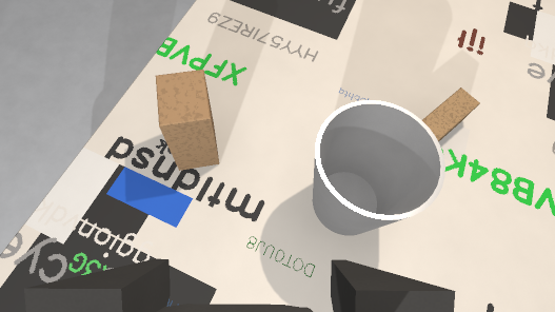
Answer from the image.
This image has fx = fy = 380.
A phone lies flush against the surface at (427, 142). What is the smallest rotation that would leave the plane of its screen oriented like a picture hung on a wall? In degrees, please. 8
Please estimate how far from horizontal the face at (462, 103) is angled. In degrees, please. 0
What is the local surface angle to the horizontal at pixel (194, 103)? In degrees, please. 0
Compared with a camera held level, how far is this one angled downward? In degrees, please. 66
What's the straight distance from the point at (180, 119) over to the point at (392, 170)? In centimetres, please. 16.5
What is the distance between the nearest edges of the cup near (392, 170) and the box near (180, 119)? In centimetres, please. 7.5
